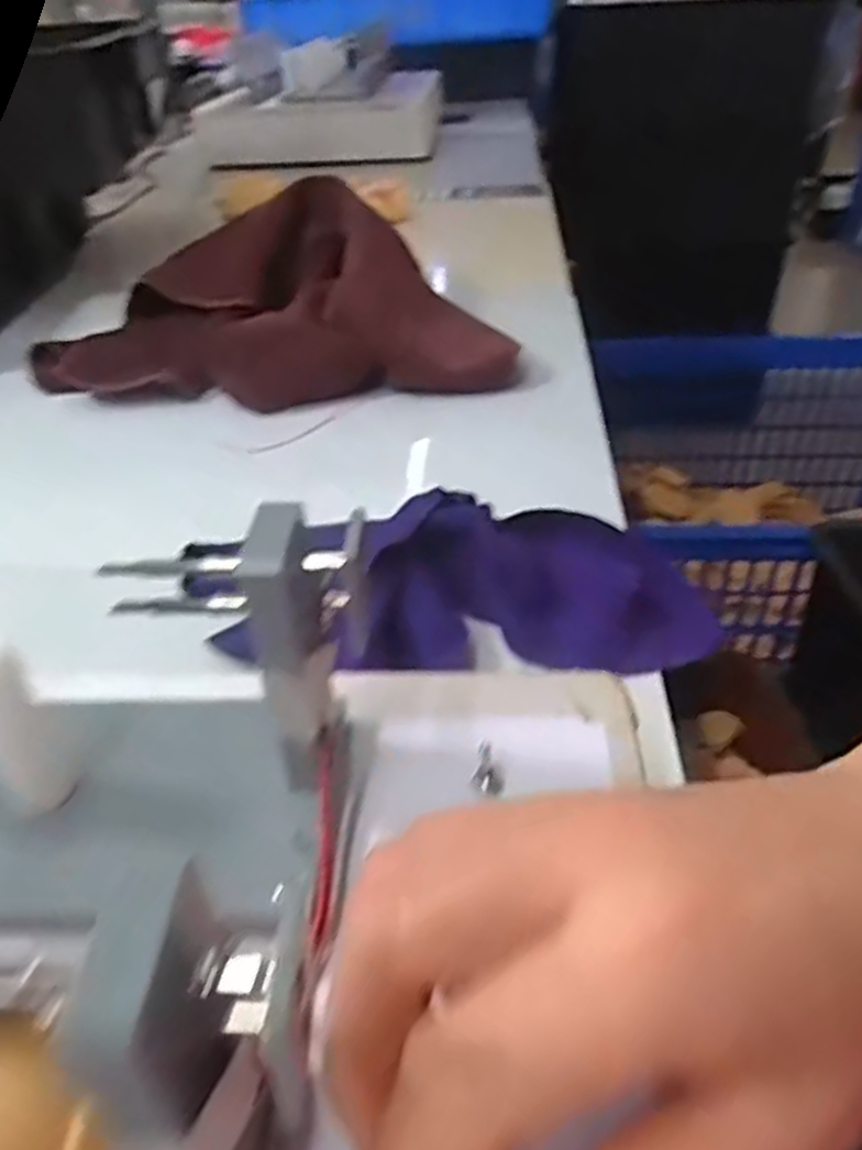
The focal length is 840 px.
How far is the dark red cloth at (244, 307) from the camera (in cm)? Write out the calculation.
Opposite edges: (35, 384), (513, 339)
Real size ≈ 35.0 cm
Size in pixels = √((513 − 35)² + (384 − 339)²) = 480 px
Depth = focal length × real size ÷ size in pixels = 840 × 35.0 ÷ 480 = 61.2 cm
